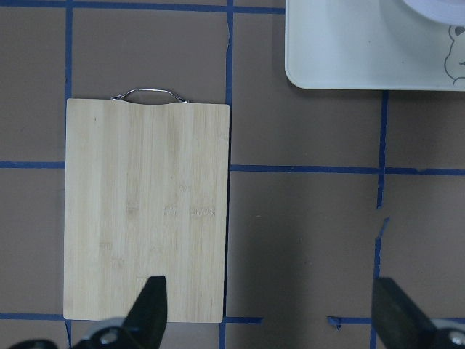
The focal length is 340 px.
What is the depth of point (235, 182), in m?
0.52
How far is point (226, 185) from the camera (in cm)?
51.1
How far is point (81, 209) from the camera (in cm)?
50.6
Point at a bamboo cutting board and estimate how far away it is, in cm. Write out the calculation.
Location: (147, 165)
Opposite edges: (65, 208), (225, 213)
Size in pixels = √((225 - 65)² + (213 - 208)²) = 160 px
Physical size ≈ 24.1 cm
Distance from the camera = focal length · physical size / size in pixels = 340 · 24.1 / 160 = 51.2 cm
